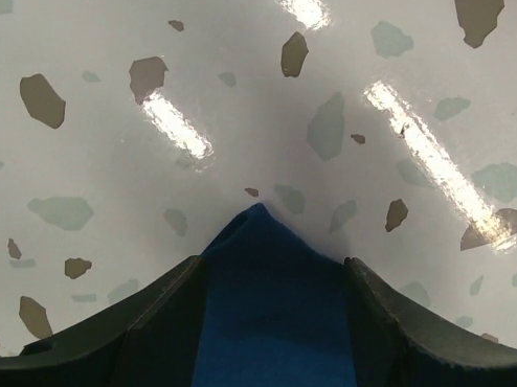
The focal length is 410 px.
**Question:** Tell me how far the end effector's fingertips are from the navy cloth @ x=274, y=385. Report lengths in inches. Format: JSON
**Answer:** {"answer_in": 2.3}

